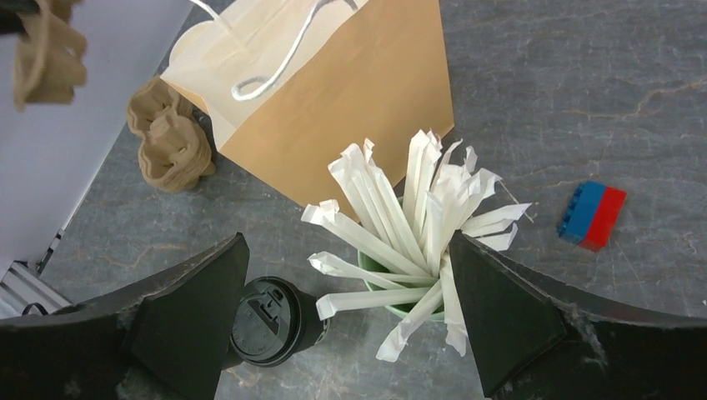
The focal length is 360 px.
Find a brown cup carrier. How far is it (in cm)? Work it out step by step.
Position in the image: (167, 177)
Edge pixels: (143, 175), (203, 132)
Size in pixels = √((203 - 143)² + (175 - 132)²) = 74 px
Actual size ≈ 11.1 cm
Depth = focal length × actual size / size in pixels = 360 × 11.1 / 74 = 54.0 cm
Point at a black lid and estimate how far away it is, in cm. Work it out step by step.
Position in the image: (266, 325)
Edge pixels: (255, 364), (279, 279)
Size in pixels = √((279 - 255)² + (364 - 279)²) = 88 px
Actual size ≈ 8.5 cm
Depth = focal length × actual size / size in pixels = 360 × 8.5 / 88 = 34.8 cm
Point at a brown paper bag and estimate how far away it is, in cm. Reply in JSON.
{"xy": [359, 89], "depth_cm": 30.6}
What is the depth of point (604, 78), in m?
0.448
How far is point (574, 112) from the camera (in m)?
0.446
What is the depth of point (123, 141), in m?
0.708
